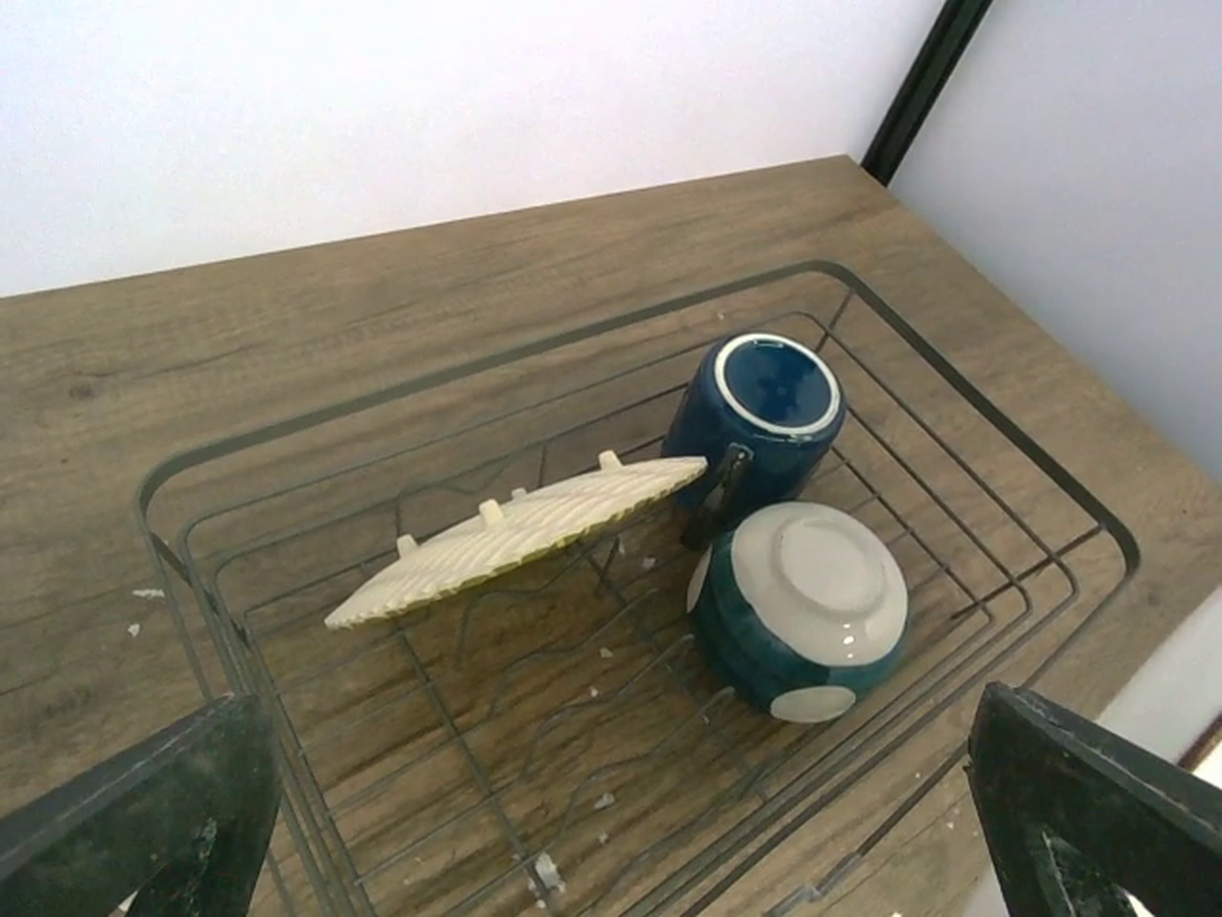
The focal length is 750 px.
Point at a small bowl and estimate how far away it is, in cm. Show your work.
Position in the image: (799, 593)
Edge pixels: (721, 676), (879, 540)
Size in pixels = √((879 − 721)² + (676 − 540)²) = 208 px
True size ≈ 10.6 cm
Depth = focal length × true size / size in pixels = 750 × 10.6 / 208 = 38.2 cm
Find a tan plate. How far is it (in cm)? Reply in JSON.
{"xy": [510, 533], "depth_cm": 27.3}
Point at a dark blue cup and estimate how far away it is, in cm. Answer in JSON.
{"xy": [760, 411], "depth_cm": 39.0}
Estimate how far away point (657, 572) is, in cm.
44.1
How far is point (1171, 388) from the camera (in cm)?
66.3
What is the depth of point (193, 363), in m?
0.458
